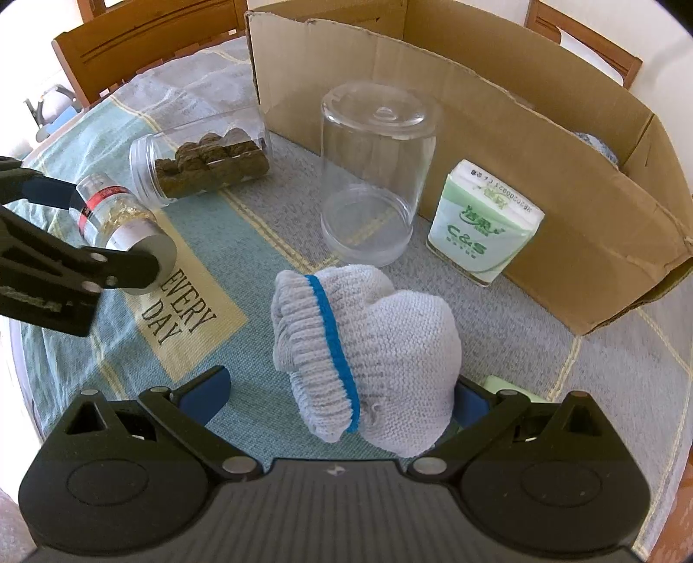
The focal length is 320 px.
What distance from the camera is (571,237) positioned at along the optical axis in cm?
12.0

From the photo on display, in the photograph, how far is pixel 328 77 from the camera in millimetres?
151

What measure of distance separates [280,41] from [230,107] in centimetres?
11.8

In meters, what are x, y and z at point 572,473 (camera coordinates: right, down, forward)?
(0.047, 0.035, 0.044)

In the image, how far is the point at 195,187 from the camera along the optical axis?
0.609ft

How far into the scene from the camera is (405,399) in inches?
4.40

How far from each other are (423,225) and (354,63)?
107 mm

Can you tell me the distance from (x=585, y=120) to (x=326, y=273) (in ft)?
1.009

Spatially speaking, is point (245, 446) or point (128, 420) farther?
point (245, 446)

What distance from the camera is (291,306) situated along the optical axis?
12.1cm

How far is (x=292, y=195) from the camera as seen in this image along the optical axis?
20.3 cm

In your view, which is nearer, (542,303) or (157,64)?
(542,303)

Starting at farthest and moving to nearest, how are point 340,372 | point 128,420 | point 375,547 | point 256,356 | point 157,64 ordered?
1. point 157,64
2. point 256,356
3. point 340,372
4. point 128,420
5. point 375,547

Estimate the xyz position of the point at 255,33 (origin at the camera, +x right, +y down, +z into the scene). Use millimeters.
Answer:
(-53, -177, 158)

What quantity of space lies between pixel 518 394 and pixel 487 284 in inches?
3.94

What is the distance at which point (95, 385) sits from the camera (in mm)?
143

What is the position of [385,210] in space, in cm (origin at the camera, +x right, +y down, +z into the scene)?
(2.3, -3.9, 14.1)

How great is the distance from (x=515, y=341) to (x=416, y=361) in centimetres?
8.7

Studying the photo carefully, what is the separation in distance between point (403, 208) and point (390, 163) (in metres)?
0.030

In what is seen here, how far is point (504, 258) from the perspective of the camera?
0.463ft

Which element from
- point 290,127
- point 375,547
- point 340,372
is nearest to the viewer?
point 375,547

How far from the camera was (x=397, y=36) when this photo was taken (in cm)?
27.0

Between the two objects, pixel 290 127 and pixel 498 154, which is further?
pixel 290 127
